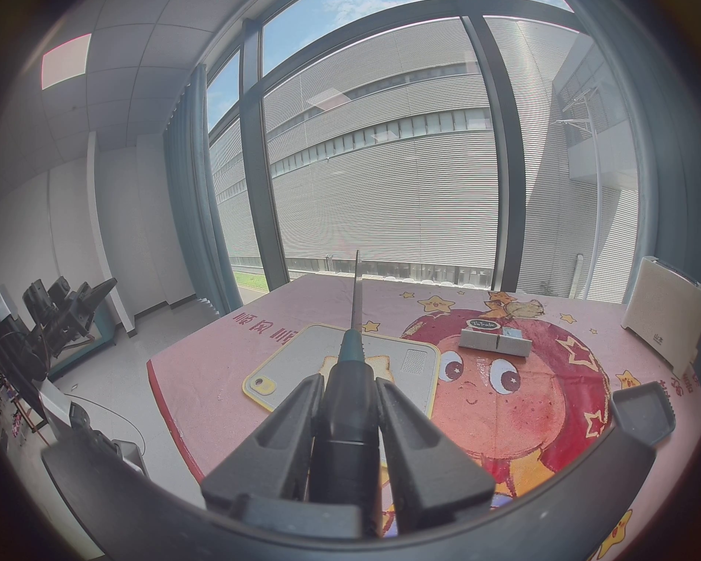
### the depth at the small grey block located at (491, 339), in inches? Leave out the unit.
9.7

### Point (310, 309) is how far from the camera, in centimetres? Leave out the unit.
45.8

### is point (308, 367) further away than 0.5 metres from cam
No

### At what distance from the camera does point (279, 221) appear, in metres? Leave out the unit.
1.333

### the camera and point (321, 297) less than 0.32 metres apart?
No

